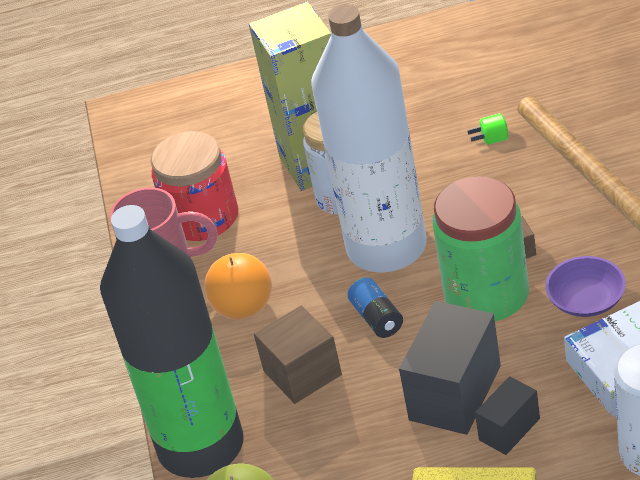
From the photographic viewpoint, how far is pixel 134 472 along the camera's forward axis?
8.523 feet

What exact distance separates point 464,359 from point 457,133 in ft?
1.378

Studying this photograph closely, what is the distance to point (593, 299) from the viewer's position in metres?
1.840

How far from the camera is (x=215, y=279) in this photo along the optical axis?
1868 mm

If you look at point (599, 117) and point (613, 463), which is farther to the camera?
point (599, 117)

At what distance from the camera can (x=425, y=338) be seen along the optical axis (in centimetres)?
173.9

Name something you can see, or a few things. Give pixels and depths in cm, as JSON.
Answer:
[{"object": "jar", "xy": [481, 246], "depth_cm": 176.4}]

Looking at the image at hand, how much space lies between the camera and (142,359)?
5.399ft

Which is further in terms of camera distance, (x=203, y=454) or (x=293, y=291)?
(x=293, y=291)

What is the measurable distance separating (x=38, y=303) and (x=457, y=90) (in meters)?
1.015

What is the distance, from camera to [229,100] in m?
2.168

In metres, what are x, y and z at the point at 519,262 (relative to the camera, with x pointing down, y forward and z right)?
(0.022, 1.806, 0.199)

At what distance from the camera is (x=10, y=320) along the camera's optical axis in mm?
2861

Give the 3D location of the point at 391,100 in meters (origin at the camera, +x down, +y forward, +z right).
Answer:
(-0.137, 1.776, 0.070)

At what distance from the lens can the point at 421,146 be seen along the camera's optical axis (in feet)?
6.739

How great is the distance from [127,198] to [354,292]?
0.892 feet

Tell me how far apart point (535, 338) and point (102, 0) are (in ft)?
6.000

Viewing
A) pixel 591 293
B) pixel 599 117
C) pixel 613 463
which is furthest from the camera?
pixel 599 117
